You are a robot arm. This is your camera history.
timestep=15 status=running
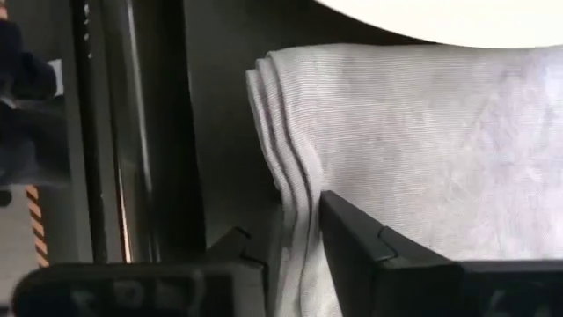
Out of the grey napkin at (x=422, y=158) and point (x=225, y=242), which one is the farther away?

The grey napkin at (x=422, y=158).

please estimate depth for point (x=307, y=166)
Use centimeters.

10.4 centimeters.

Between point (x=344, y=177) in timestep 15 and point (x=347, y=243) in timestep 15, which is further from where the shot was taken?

Point (x=344, y=177) in timestep 15.

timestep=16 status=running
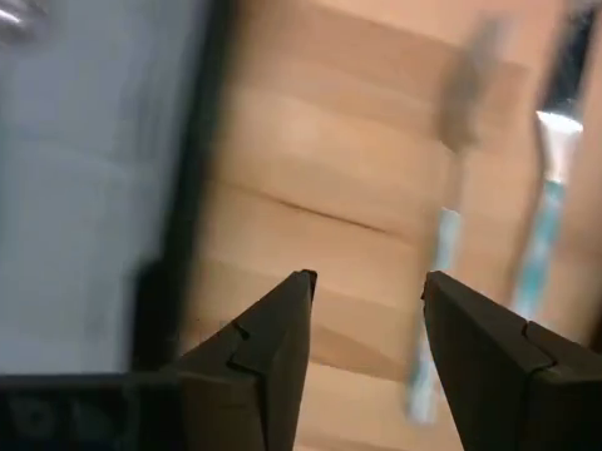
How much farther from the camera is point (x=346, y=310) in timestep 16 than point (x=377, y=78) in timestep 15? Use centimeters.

11.0 centimeters.

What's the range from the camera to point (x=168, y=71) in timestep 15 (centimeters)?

10.7 centimeters.

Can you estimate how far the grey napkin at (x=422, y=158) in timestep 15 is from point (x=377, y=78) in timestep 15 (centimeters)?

3.7 centimeters.

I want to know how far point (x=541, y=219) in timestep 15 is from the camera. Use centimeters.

12.3 centimeters.

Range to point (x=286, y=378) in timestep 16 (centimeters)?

7.4 centimeters.

